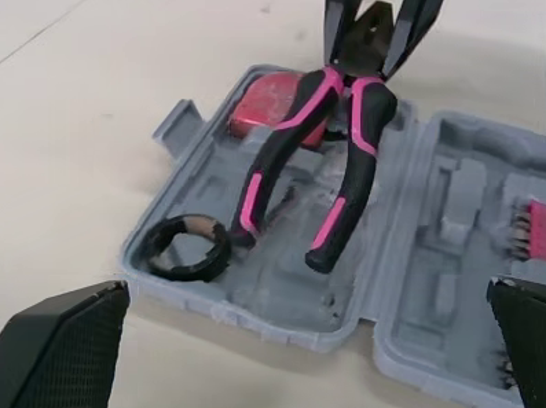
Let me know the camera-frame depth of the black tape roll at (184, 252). around 28.0 cm
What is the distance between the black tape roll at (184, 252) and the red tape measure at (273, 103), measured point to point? around 12.5 cm
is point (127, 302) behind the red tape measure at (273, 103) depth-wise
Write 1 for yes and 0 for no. 0
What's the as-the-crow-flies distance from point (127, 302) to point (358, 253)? around 20.5 cm
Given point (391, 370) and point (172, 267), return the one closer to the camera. point (391, 370)
